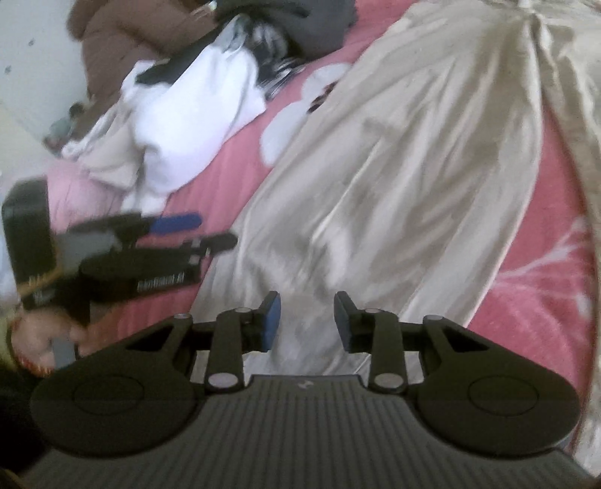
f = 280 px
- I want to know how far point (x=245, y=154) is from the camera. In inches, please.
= 14.1
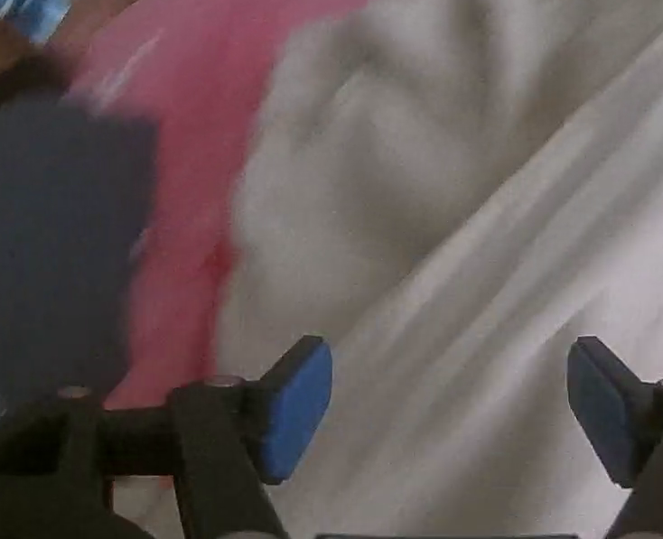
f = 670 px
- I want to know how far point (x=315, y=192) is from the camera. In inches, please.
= 15.5
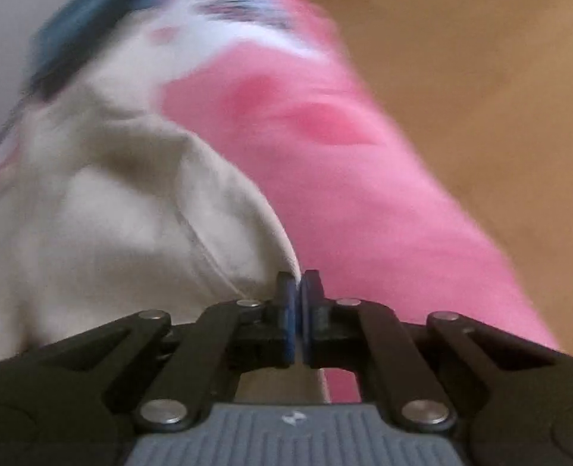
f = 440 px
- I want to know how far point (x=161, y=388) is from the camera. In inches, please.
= 2.7
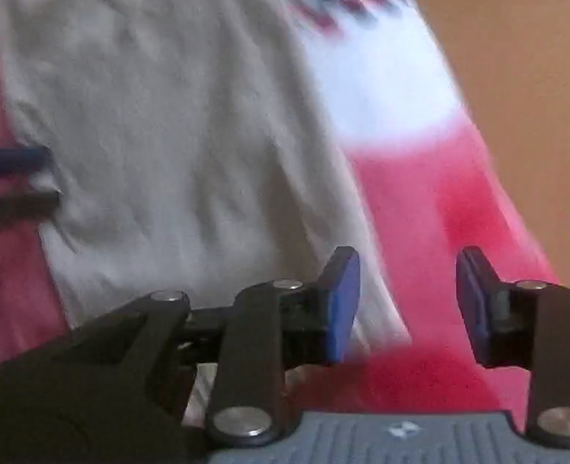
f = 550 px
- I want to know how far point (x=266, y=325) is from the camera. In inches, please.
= 3.6
